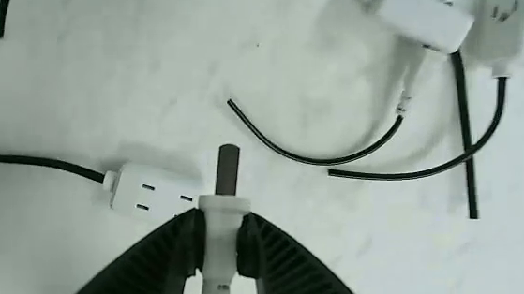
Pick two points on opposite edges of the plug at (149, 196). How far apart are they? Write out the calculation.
True size ≈ 3.1 cm
Opposite edges: (145, 218), (156, 167)
Size in pixels = sqrt((156 - 145)^2 + (218 - 167)^2) = 52 px
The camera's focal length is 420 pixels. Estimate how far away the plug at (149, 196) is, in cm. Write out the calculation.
Distance = focal length * true size / size in pixels = 420 * 3.1 / 52 = 25.0 cm
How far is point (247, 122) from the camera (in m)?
0.257
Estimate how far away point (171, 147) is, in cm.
25.8
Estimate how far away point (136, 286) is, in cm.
9.9
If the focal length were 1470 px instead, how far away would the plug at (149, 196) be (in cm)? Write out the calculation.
Distance = focal length * true size / size in pixels = 1470 * 3.1 / 52 = 87.6 cm
